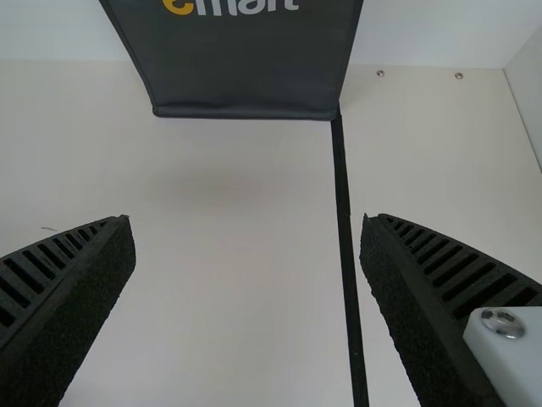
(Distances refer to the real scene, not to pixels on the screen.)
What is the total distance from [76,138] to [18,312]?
532 millimetres

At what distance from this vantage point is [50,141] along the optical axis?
517 mm

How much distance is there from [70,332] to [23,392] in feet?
0.047

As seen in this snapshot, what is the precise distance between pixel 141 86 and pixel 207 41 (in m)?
0.203

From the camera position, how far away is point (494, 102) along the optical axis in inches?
22.12

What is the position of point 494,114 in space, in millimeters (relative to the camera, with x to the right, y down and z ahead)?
(372, -149, 550)

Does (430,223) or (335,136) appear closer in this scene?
(430,223)

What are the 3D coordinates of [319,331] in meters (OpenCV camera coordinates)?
(0.059, 0.157, 0.405)

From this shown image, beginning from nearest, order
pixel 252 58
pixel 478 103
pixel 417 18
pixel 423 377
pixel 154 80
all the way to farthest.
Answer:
pixel 423 377 < pixel 252 58 < pixel 154 80 < pixel 417 18 < pixel 478 103

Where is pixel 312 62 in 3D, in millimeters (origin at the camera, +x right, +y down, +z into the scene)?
(55, -191, 451)

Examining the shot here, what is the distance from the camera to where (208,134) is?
52.5cm

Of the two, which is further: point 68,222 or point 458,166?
point 458,166

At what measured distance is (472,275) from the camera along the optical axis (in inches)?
3.11

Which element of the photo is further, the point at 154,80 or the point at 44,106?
the point at 44,106

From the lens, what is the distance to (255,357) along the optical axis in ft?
1.287

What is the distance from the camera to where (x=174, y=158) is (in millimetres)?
506

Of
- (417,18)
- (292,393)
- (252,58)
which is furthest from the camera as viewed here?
(417,18)

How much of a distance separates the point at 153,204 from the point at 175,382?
0.761ft

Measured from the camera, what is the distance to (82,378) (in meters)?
0.380

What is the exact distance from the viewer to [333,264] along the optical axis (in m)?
0.441

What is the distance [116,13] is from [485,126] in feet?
1.845

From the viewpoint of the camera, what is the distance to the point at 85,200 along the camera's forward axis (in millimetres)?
475

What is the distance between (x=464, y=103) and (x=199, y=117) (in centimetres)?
44.5
